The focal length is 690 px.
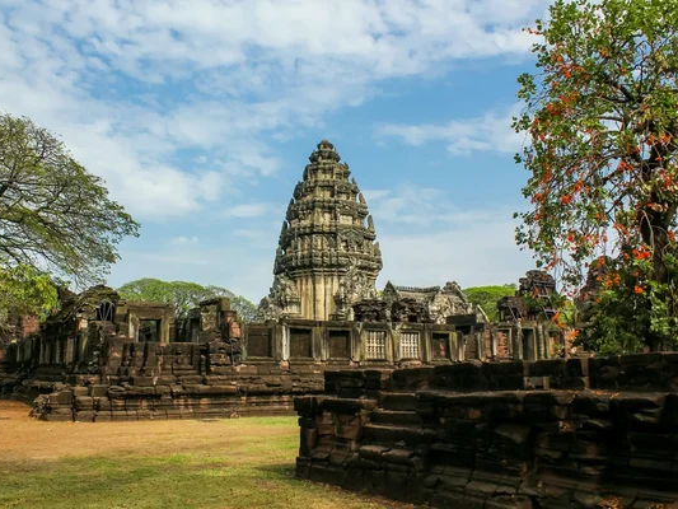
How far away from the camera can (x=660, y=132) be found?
10116mm

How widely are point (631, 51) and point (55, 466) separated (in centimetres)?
1088

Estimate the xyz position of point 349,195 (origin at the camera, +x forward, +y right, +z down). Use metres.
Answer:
(59.21, 0.87, -5.10)

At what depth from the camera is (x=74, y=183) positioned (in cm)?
2438

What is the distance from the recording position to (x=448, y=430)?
6.78 meters

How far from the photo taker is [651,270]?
33.0 feet

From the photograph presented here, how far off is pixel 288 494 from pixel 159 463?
2888 mm

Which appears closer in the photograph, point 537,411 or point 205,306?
point 537,411

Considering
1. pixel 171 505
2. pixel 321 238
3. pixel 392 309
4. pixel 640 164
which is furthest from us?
pixel 321 238

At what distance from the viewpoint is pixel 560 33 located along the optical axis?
461 inches

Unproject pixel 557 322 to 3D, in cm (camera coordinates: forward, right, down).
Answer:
(1126, 357, 111)

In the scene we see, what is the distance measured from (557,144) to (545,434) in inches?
243

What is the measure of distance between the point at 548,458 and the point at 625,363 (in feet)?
3.37

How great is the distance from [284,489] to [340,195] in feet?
170

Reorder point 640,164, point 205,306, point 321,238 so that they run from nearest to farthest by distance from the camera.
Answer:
point 640,164 → point 205,306 → point 321,238

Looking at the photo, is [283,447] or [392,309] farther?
[392,309]

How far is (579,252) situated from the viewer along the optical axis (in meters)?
10.6

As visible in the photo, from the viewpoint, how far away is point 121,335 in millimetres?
20295

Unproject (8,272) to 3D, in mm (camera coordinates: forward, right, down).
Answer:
(18097, -8793, 491)

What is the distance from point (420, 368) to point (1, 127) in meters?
19.0

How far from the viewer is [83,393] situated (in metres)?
17.3

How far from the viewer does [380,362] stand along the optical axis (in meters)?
23.6

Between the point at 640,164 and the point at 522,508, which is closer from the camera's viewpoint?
the point at 522,508
